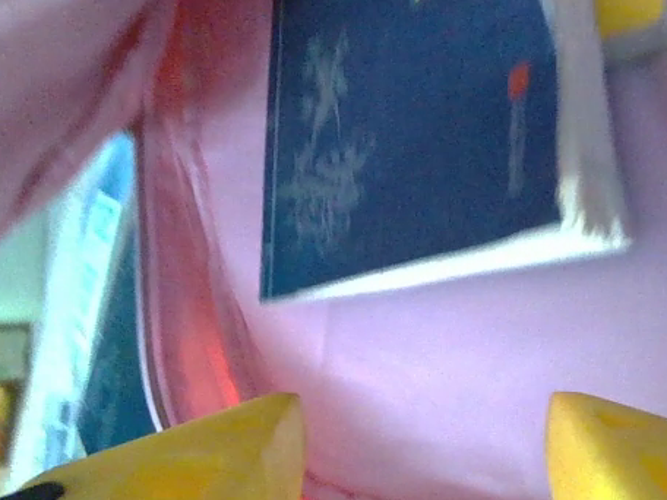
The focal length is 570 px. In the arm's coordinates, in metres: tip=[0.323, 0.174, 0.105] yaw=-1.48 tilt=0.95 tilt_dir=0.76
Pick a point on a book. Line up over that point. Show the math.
Book: pixel (441, 135)
Where the gripper would land: (608, 393)
Gap right in the picture: about -0.024 m
Gap up in the picture: about 0.065 m
Picture right, in the arm's axes = (cos(yaw), sin(yaw)) = (cos(-1.48), sin(-1.48)) = (0.091, -0.996)
Picture up, in the arm's axes = (-sin(yaw), cos(yaw)) = (0.996, 0.091)
Move = gap right * picture right + gap up * picture up = -0.024 * (0.091, -0.996) + 0.065 * (0.996, 0.091) = (0.063, 0.030) m
Goal = tip + move = (0.323, 0.174) + (0.063, 0.030) = (0.386, 0.204) m
Distance to move = sqrt(0.063^2 + 0.030^2) = 0.070 m
Already lined up (within 0.02 m)? 0.070 >= 0.02, so no
